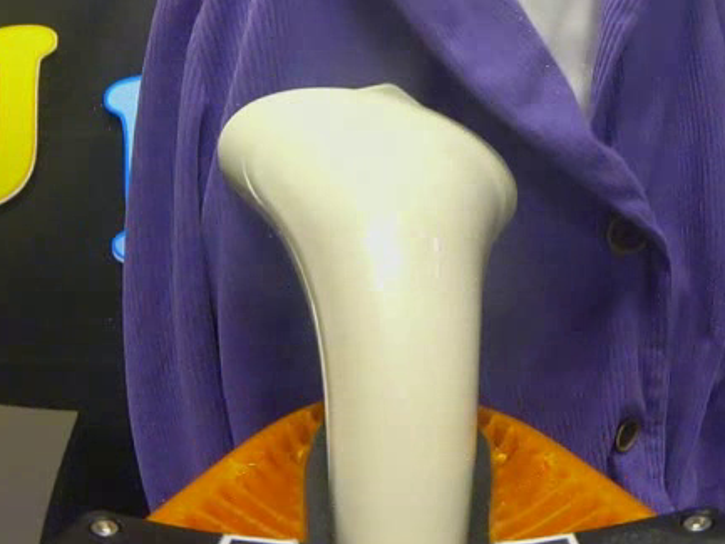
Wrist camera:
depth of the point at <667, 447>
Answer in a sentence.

The picture puts the point at <667, 447> at a depth of 248 mm.

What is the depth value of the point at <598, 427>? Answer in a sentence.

The camera's distance to the point at <598, 427> comes out to 235 mm.

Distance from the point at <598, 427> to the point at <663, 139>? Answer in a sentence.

Going straight from the point at <663, 139> to the point at <598, 427> covers 161 mm.

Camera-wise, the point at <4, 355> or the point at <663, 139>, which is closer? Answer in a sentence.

Measured from the camera, the closer of the point at <4, 355> and the point at <663, 139> is the point at <663, 139>.

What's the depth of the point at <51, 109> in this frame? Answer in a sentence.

From the viewpoint of this photo, the point at <51, 109> is 650 mm away.

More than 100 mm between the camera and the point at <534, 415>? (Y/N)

Y

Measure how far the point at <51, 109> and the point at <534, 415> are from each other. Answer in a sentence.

The point at <51, 109> and the point at <534, 415> are 733 mm apart.

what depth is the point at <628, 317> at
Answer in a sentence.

Relative to the camera, the point at <628, 317> sits at a depth of 229 mm.

